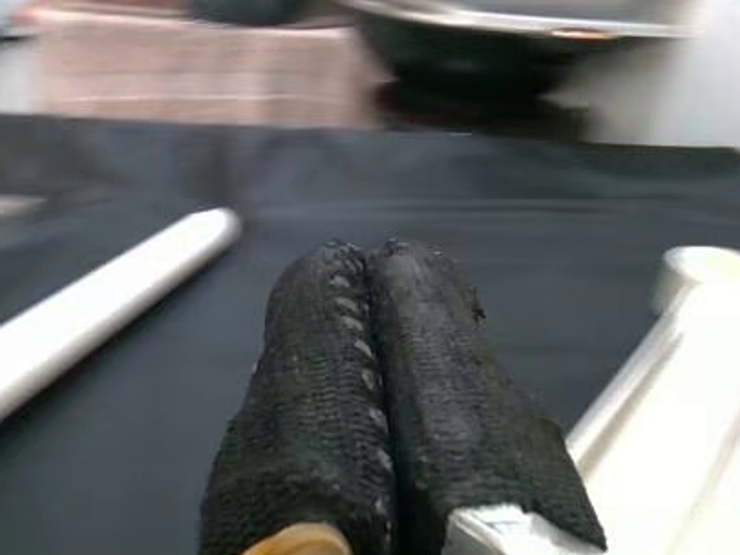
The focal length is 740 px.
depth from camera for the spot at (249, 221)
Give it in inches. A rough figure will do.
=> 21 inches.
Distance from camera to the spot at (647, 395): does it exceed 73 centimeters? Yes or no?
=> No.
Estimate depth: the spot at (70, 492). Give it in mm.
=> 299 millimeters.
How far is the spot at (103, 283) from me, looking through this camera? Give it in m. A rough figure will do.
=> 0.38 meters.
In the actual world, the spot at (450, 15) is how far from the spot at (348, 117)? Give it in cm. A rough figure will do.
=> 39 centimeters.
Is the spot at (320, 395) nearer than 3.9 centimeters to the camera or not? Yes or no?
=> No.
